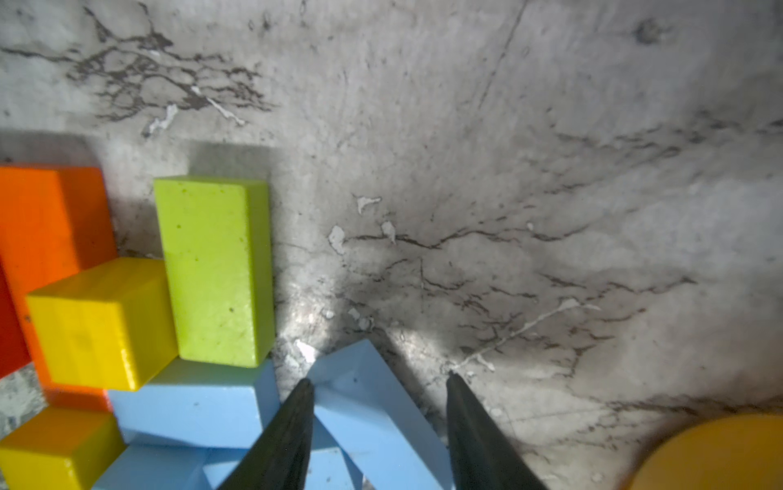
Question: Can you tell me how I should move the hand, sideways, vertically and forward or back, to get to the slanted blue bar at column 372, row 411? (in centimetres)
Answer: left 0.4, then down 0.1, then back 0.5

